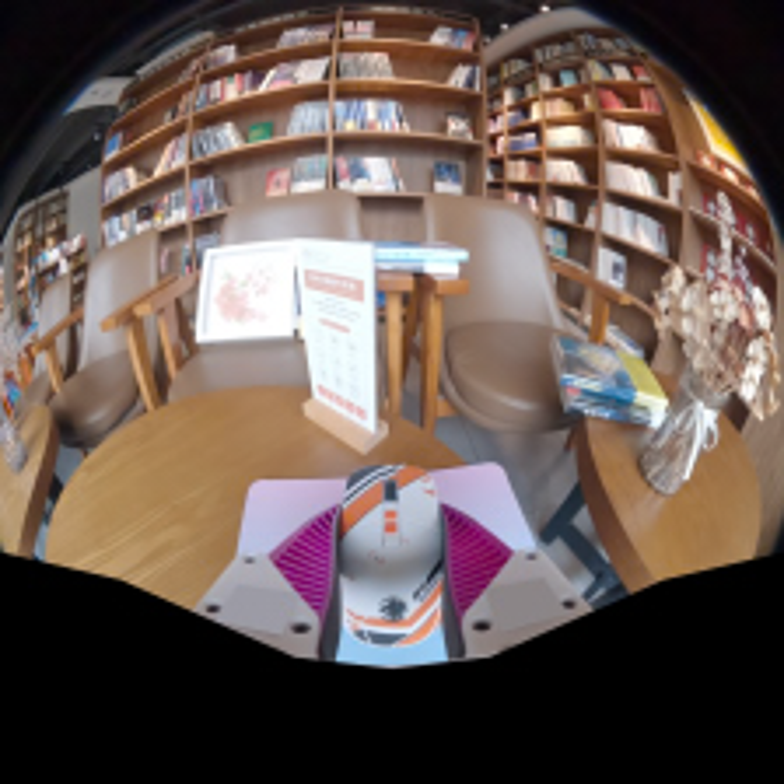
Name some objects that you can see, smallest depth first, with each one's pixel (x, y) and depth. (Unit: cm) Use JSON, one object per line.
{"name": "white menu sign", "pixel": [334, 278], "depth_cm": 25.5}
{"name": "book", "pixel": [617, 376], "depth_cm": 38.7}
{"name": "book", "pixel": [439, 253], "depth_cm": 56.0}
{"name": "brown leather chair", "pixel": [194, 369], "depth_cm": 63.7}
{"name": "brown leather chair", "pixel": [498, 372], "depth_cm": 65.2}
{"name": "white picture frame", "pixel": [246, 292], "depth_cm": 74.5}
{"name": "book", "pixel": [309, 173], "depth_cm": 128.3}
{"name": "book", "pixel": [278, 180], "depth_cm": 142.6}
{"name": "book", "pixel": [446, 173], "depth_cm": 144.8}
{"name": "book", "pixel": [610, 264], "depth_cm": 162.1}
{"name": "book", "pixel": [554, 239], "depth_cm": 230.7}

